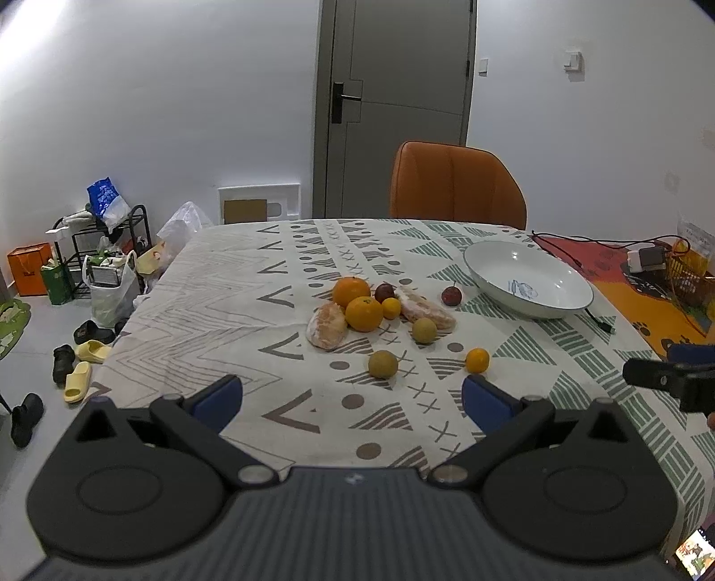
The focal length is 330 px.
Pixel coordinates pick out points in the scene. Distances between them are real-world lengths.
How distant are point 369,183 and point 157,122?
126.6 cm

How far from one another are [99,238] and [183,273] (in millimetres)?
1688

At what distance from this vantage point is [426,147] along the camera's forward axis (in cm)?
88.4

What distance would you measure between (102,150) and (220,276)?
5.847ft

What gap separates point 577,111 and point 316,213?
4.731 feet

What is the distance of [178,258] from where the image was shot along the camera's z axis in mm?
483

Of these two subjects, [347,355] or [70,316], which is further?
[70,316]

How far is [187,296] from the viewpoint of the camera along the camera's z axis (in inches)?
15.08

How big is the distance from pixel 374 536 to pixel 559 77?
1.518 metres

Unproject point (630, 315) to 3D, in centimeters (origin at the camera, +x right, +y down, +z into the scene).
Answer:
(47.8, 2.9, 42.6)

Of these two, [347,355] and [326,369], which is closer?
[326,369]

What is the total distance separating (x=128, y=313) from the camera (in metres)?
1.470

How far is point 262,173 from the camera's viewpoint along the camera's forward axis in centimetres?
167.6

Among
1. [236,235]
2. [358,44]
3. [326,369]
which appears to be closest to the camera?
[326,369]

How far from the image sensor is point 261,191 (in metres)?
1.699

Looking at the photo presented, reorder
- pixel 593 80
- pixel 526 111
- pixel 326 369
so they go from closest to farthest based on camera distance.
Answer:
pixel 326 369
pixel 593 80
pixel 526 111

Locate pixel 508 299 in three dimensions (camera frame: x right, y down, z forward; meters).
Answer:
(0.189, 0.001, 0.375)

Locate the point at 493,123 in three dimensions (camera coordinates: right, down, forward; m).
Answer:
(0.729, -0.914, 1.451)

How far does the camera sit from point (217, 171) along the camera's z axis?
5.306 ft

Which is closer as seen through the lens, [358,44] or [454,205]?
[454,205]

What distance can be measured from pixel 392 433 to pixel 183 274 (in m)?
0.363

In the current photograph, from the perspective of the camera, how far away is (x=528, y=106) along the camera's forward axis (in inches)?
45.68

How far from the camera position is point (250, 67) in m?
1.357
